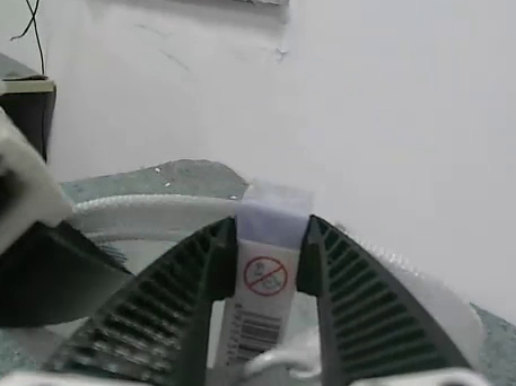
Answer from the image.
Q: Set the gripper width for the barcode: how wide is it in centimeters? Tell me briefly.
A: 1.0 cm or so.
